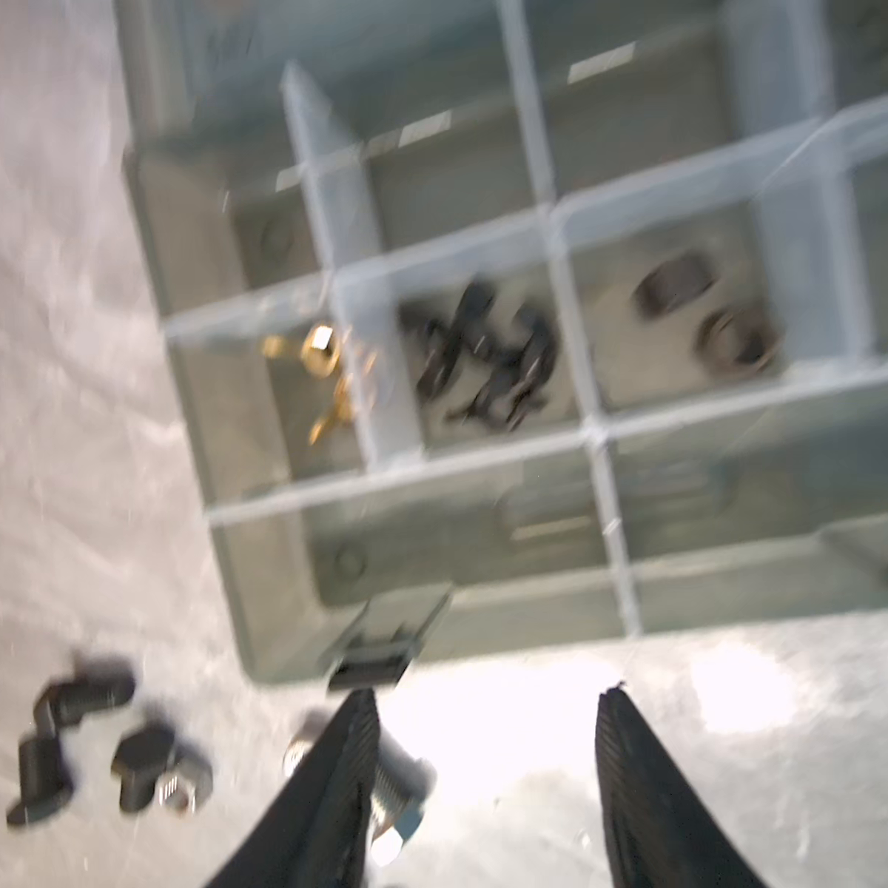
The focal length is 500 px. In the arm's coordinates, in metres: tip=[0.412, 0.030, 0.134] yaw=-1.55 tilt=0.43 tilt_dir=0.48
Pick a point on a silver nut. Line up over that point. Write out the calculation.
Silver nut: pixel (183, 787)
Spot straight below the gripper: (548, 538)
Offset right in the image ~ -0.182 m
Offset up in the image ~ -0.129 m
Image right, in the arm's axes = (cos(yaw), sin(yaw)) = (cos(-1.55), sin(-1.55)) = (0.021, -1.000)
Image up, in the arm's axes = (-sin(yaw), cos(yaw)) = (1.000, 0.021)
Move = offset right * image right + offset up * image up = -0.182 * (0.021, -1.000) + (-0.129) * (1.000, 0.021) = (-0.133, 0.179) m
Goal = tip + move = (0.412, 0.030) + (-0.133, 0.179) = (0.279, 0.209) m
Distance to move = sqrt((-0.133)**2 + 0.179**2) = 0.223 m
Lined up before the move (within 0.02 m)? 0.223 >= 0.02, so no
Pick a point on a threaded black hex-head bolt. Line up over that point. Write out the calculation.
Threaded black hex-head bolt: pixel (45, 784)
Spot straight below the gripper: (548, 538)
Offset right in the image ~ -0.268 m
Offset up in the image ~ -0.140 m
Image right, in the arm's axes = (cos(yaw), sin(yaw)) = (cos(-1.55), sin(-1.55)) = (0.021, -1.000)
Image up, in the arm's axes = (-sin(yaw), cos(yaw)) = (1.000, 0.021)
Move = offset right * image right + offset up * image up = -0.268 * (0.021, -1.000) + (-0.140) * (1.000, 0.021) = (-0.146, 0.265) m
Goal = tip + move = (0.412, 0.030) + (-0.146, 0.265) = (0.266, 0.295) m
Distance to move = sqrt((-0.146)**2 + 0.265**2) = 0.303 m
Lined up before the move (within 0.02 m)? 0.303 >= 0.02, so no
